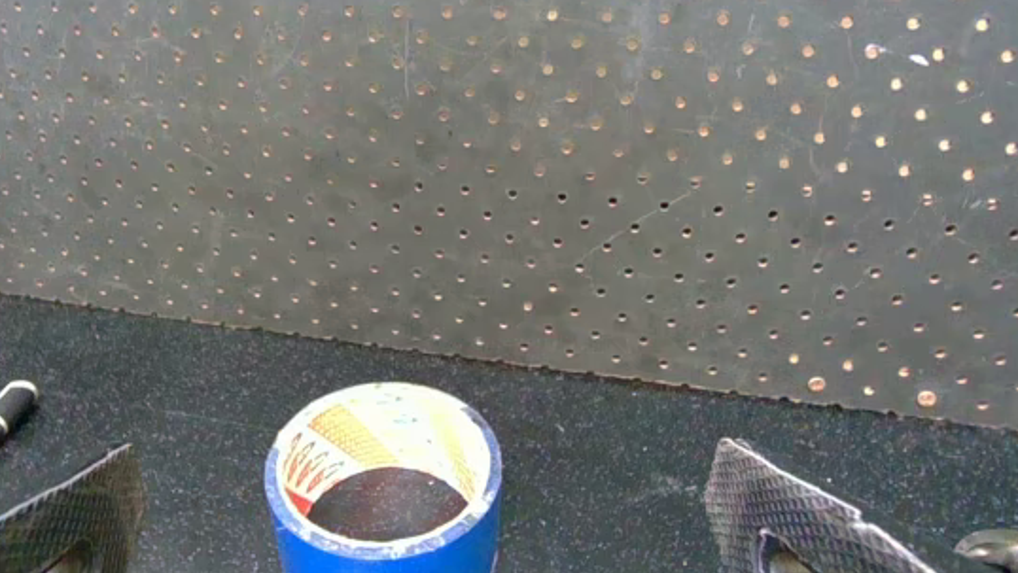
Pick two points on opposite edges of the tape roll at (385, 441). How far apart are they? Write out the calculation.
True size ≈ 8.6 cm
Edge pixels: (265, 488), (500, 488)
Size in the image = 500 − 265 = 235 px
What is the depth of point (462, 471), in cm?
27.0
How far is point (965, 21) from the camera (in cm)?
26.3
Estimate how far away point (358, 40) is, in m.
0.33
